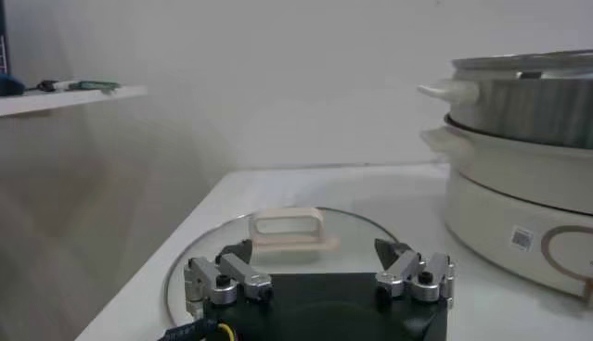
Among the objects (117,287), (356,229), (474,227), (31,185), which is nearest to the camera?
(474,227)

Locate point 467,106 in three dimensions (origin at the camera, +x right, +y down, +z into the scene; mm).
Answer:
(184, -70, 326)

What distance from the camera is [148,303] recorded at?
12.68 inches

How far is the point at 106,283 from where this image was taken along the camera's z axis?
894 millimetres

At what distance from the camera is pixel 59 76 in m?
0.699

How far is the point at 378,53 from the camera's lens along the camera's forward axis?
0.622 meters

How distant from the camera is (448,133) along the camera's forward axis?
356 millimetres

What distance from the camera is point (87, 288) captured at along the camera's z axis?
0.906 meters

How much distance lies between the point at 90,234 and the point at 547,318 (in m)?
0.983

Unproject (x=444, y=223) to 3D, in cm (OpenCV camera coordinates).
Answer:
(21.1, 7.6, 43.2)

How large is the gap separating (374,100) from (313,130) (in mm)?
147

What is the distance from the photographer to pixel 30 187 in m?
0.805

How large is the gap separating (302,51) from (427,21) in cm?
25.2

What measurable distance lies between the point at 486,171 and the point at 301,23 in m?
0.464

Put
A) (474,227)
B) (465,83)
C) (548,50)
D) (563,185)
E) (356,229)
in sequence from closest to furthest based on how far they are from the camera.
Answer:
(563,185) → (465,83) → (474,227) → (356,229) → (548,50)

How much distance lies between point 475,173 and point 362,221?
169 millimetres

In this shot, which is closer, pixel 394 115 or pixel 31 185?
pixel 394 115

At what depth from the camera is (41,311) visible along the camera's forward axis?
95.6 centimetres

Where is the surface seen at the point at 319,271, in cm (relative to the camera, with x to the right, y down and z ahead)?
(2.7, 11.7, 35.3)

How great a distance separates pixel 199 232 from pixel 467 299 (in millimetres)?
356

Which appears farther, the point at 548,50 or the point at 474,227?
the point at 548,50

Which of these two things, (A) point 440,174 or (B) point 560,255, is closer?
(B) point 560,255

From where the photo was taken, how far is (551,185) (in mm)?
264
